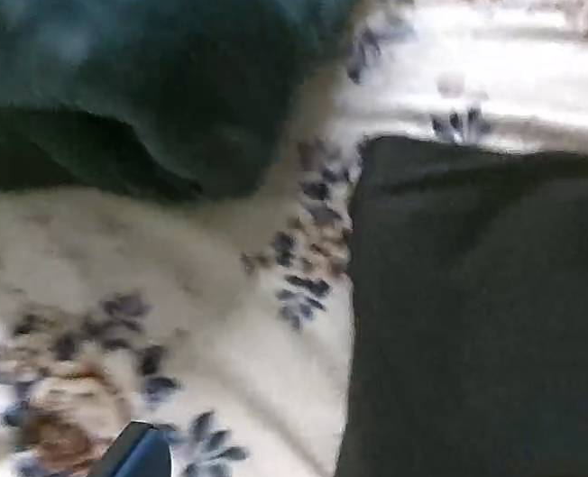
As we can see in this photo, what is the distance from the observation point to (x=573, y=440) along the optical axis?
0.982ft

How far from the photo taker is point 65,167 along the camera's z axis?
1.490 feet

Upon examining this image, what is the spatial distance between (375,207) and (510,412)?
0.173 m

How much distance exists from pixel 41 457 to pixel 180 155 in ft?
0.807

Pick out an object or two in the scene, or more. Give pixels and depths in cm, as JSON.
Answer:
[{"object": "folded black knit garment", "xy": [527, 320], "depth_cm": 34.2}]

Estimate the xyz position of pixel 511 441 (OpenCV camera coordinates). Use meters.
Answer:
(0.131, 0.126, 0.304)

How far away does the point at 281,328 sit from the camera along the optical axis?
401mm

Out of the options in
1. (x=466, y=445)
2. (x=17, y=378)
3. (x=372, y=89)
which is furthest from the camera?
(x=372, y=89)

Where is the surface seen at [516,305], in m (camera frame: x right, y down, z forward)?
(0.149, 0.045, 0.348)

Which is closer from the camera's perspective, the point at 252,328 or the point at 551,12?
the point at 252,328

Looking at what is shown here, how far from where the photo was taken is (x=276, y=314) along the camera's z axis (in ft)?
1.338

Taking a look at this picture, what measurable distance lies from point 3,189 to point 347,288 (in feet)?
1.158

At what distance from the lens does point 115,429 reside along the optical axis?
0.368m

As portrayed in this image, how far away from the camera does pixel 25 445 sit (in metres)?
0.364

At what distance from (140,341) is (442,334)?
0.731 feet

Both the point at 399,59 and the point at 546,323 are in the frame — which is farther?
the point at 399,59

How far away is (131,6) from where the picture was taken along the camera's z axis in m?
0.336

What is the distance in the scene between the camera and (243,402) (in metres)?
0.374
